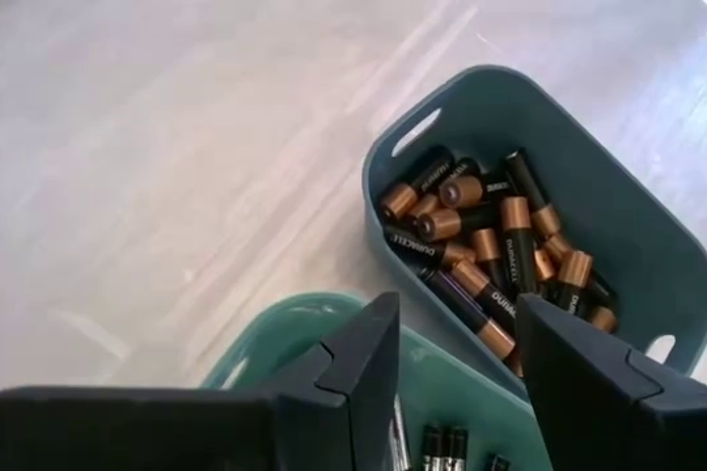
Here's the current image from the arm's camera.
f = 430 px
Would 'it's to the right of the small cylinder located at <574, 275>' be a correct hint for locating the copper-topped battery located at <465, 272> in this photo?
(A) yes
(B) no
(B)
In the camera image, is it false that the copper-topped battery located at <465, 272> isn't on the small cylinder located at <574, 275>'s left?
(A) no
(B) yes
(B)
